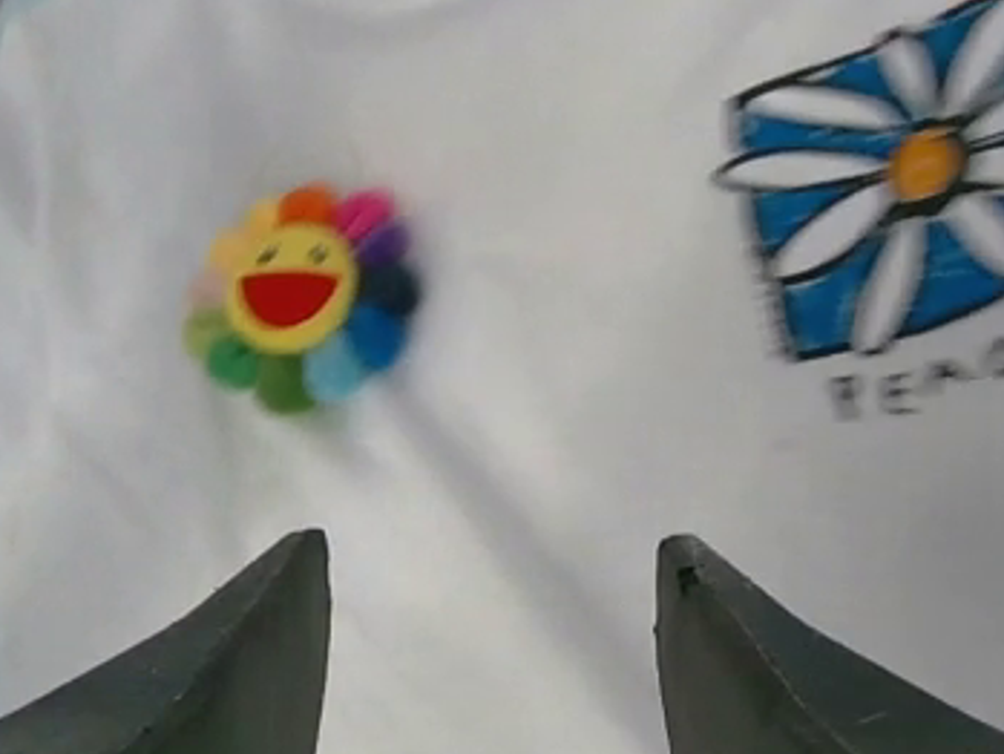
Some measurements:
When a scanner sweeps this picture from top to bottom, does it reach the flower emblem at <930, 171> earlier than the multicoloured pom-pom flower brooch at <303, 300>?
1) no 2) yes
2) yes

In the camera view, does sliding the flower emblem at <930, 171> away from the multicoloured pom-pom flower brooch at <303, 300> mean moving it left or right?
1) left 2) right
2) right

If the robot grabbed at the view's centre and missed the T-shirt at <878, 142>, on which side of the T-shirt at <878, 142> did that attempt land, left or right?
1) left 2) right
1) left

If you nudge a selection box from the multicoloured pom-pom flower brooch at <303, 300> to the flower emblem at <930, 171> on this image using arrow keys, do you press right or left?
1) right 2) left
1) right

